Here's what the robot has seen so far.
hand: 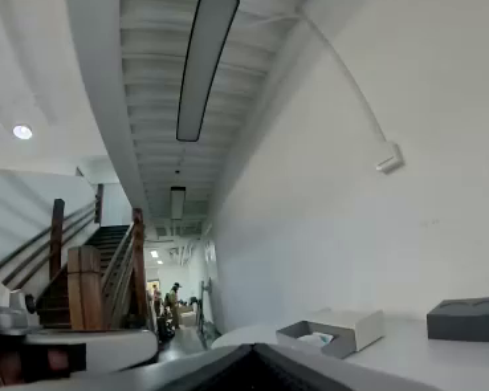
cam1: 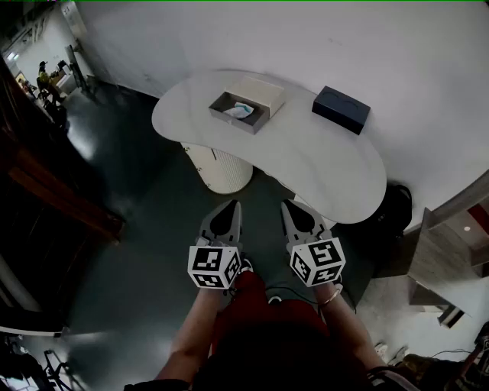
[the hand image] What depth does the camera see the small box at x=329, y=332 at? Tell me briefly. Its depth is about 0.50 m.
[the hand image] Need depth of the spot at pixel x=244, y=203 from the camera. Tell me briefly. Looks like 1.99 m.
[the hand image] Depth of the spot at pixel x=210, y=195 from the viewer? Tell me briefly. Roughly 3.38 m.
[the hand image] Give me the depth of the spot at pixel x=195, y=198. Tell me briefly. I'd estimate 3.41 m.
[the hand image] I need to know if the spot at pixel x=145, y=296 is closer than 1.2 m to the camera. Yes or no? no
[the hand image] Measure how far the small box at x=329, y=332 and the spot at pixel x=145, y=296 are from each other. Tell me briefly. My estimate is 2.74 m.
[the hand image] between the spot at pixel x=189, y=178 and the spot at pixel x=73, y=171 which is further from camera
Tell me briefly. The spot at pixel x=73, y=171 is the farther one.
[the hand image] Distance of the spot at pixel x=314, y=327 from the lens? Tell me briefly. It's 0.56 m away.
